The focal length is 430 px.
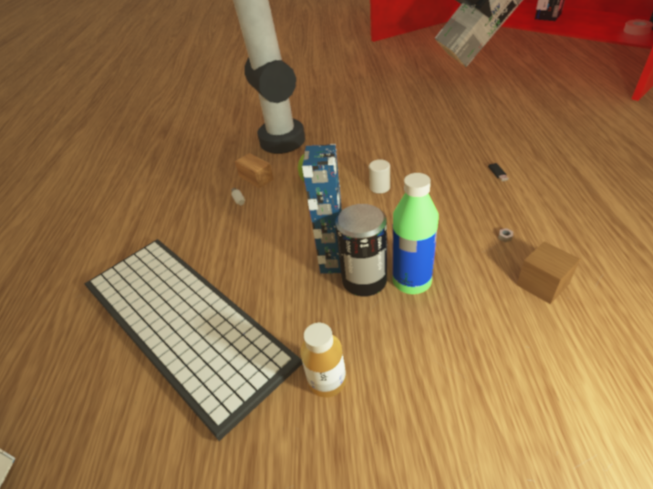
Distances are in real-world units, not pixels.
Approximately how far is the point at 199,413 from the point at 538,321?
0.44 m

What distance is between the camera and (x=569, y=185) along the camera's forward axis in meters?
0.74

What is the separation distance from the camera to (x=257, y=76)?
81.0 cm

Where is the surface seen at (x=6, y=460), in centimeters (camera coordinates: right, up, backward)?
(-35.0, -23.7, -47.4)

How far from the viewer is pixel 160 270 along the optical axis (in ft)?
2.20

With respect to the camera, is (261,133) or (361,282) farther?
(261,133)

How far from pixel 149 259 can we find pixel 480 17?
0.85 m

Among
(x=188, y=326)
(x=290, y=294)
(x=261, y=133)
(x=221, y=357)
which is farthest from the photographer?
(x=261, y=133)

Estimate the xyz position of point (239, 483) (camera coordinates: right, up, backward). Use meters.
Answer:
(-0.091, -0.251, -0.448)

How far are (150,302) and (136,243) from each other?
170mm

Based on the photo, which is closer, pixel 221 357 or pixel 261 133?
pixel 221 357

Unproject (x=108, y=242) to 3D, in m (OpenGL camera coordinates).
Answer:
(-0.379, 0.003, -0.760)

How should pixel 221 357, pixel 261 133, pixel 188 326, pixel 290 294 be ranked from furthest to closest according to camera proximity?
pixel 261 133 → pixel 290 294 → pixel 188 326 → pixel 221 357

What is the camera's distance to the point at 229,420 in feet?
1.59

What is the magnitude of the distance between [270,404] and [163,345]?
0.552 feet

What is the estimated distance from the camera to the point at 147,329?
0.59 metres

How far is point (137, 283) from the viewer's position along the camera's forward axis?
0.66 meters

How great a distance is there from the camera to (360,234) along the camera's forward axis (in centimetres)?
52.9

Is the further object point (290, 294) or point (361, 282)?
point (290, 294)

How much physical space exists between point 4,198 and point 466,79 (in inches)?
42.46

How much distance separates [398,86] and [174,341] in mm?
835

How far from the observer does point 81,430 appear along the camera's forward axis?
20.07 inches

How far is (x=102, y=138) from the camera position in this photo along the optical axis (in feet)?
3.44
